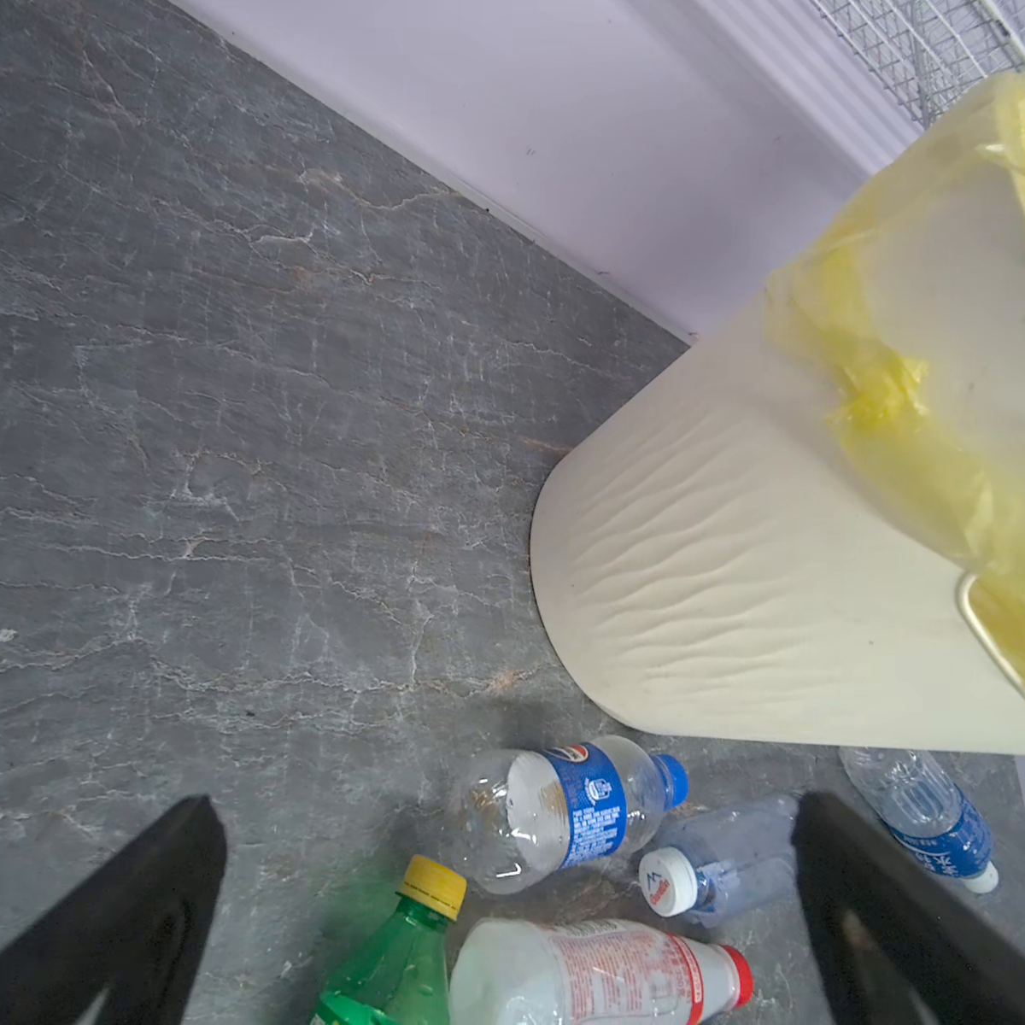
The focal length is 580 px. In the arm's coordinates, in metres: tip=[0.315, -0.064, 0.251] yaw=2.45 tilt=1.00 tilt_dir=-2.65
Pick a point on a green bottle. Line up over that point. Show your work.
Green bottle: pixel (385, 987)
Going straight down, the gripper lands at: (242, 807)
Error right in the image ≈ 0.060 m
Error up in the image ≈ -0.065 m
Image right, in the arm's axes = (cos(yaw), sin(yaw)) = (cos(2.45), sin(2.45)) = (-0.770, 0.638)
Image up, in the arm's axes = (-sin(yaw), cos(yaw)) = (-0.638, -0.770)
Move = error right × image right + error up × image up = 0.060 × (-0.770, 0.638) + (-0.065) × (-0.638, -0.770) = (-0.005, 0.088) m
Target = tip + move = (0.315, -0.064) + (-0.005, 0.088) = (0.310, 0.024) m
Length of the move = √((-0.005)² + 0.088²) = 0.088 m
Already lined up (within 0.02 m)? 0.088 ≥ 0.02, so no
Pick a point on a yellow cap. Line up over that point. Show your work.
Yellow cap: pixel (436, 887)
Going straight down, the gripper lands at: (242, 807)
Error right in the image ≈ 0.086 m
Error up in the image ≈ -0.033 m
Image right, in the arm's axes = (cos(yaw), sin(yaw)) = (cos(2.45), sin(2.45)) = (-0.770, 0.638)
Image up, in the arm's axes = (-sin(yaw), cos(yaw)) = (-0.638, -0.770)
Move = error right × image right + error up × image up = 0.086 × (-0.770, 0.638) + (-0.033) × (-0.638, -0.770) = (-0.045, 0.080) m
Target = tip + move = (0.315, -0.064) + (-0.045, 0.080) = (0.270, 0.016) m
Length of the move = √((-0.045)² + 0.080²) = 0.092 m
Already lined up (within 0.02 m)? 0.092 ≥ 0.02, so no
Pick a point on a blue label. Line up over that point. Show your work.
Blue label: pixel (596, 799)
Going straight down, the gripper lands at: (242, 807)
Error right in the image ≈ 0.171 m
Error up in the image ≈ 0.001 m
Image right, in the arm's axes = (cos(yaw), sin(yaw)) = (cos(2.45), sin(2.45)) = (-0.770, 0.638)
Image up, in the arm's axes = (-sin(yaw), cos(yaw)) = (-0.638, -0.770)
Move = error right × image right + error up × image up = 0.171 × (-0.770, 0.638) + 0.001 × (-0.638, -0.770) = (-0.132, 0.108) m
Target = tip + move = (0.315, -0.064) + (-0.132, 0.108) = (0.183, 0.044) m
Length of the move = √((-0.132)² + 0.108²) = 0.171 m
Already lined up (within 0.02 m)? 0.171 ≥ 0.02, so no
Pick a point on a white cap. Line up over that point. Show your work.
White cap: pixel (664, 866)
Going straight down, the gripper lands at: (242, 807)
Error right in the image ≈ 0.238 m
Error up in the image ≈ -0.034 m
Image right, in the arm's axes = (cos(yaw), sin(yaw)) = (cos(2.45), sin(2.45)) = (-0.770, 0.638)
Image up, in the arm's axes = (-sin(yaw), cos(yaw)) = (-0.638, -0.770)
Move = error right × image right + error up × image up = 0.238 × (-0.770, 0.638) + (-0.034) × (-0.638, -0.770) = (-0.162, 0.178) m
Target = tip + move = (0.315, -0.064) + (-0.162, 0.178) = (0.153, 0.114) m
Length of the move = √((-0.162)² + 0.178²) = 0.241 m
Already lined up (within 0.02 m)? 0.241 ≥ 0.02, so no
